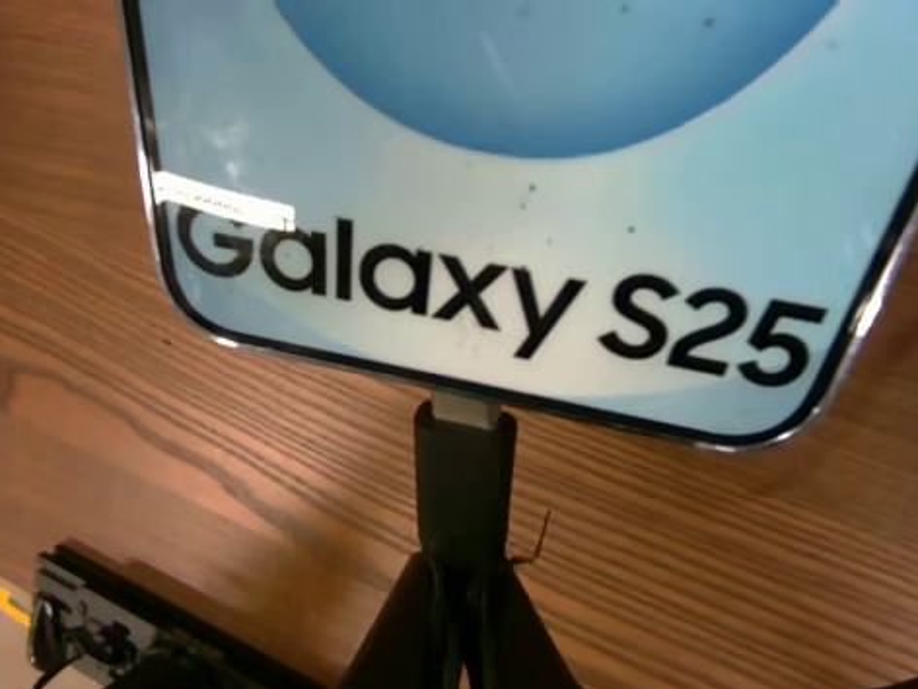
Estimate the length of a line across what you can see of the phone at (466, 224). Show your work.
Physical span ~ 7.1 cm
Endpoints: (152, 224), (917, 224)
Span in the image = 917 - 152 = 765 px
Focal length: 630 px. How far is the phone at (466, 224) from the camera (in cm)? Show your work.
Depth = focal length * physical span / span in the image = 630 * 7.1 / 765 = 5.8 cm
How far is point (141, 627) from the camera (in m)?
0.419
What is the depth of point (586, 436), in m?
0.330
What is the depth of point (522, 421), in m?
0.340
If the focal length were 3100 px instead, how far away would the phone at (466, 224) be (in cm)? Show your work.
Depth = focal length * physical span / span in the image = 3100 * 7.1 / 765 = 28.8 cm
